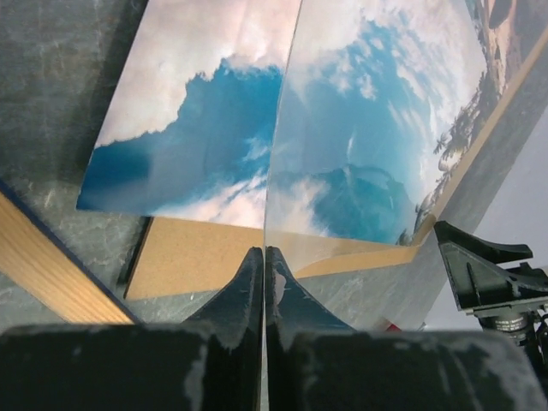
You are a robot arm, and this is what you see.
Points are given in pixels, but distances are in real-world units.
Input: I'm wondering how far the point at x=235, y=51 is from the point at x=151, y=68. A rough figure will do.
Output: A straight line from the point at x=151, y=68 to the point at x=235, y=51 would be 4 cm long.
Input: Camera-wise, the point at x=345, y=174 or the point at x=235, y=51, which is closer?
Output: Between the point at x=345, y=174 and the point at x=235, y=51, the lens is nearest to the point at x=235, y=51.
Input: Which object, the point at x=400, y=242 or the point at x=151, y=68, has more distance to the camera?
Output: Measured from the camera, the farther of the point at x=400, y=242 and the point at x=151, y=68 is the point at x=400, y=242.
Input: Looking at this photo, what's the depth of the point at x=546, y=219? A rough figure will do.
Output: The camera's distance to the point at x=546, y=219 comes out to 67 cm.
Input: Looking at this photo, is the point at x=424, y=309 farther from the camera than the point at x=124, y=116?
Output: Yes.
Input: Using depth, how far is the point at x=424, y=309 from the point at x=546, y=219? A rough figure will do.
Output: The actual distance between the point at x=424, y=309 and the point at x=546, y=219 is close to 28 cm.
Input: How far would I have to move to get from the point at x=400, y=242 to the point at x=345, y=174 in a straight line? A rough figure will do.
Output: The distance separating the point at x=400, y=242 and the point at x=345, y=174 is roughly 19 cm.
